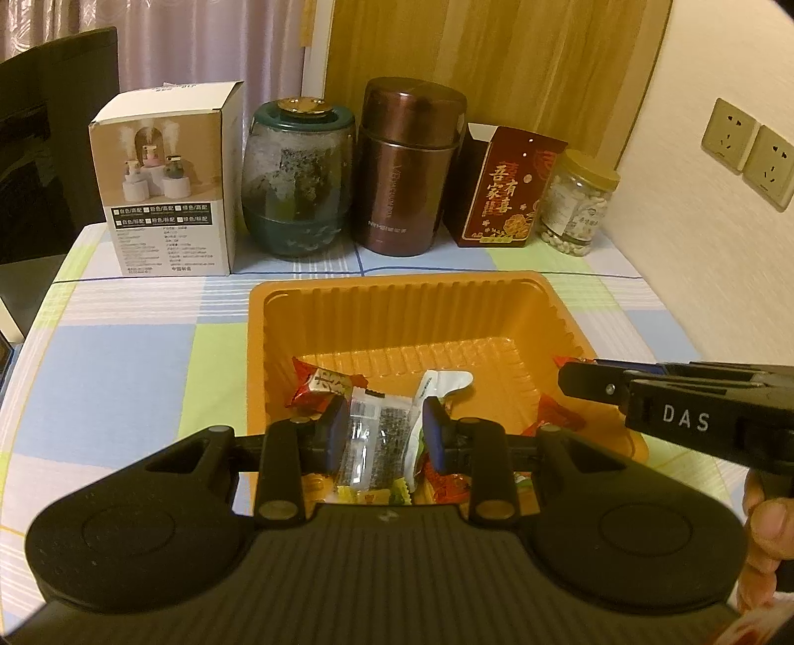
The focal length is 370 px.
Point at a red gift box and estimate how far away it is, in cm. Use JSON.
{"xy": [505, 191], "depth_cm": 41.6}
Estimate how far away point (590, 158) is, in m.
0.466
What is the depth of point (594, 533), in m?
0.049
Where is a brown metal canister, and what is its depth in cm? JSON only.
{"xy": [406, 169], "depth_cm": 36.5}
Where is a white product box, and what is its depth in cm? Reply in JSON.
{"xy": [171, 189], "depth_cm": 28.3}
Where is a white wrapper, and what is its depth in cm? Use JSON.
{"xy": [443, 385], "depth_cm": 28.3}
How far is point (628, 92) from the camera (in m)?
0.422
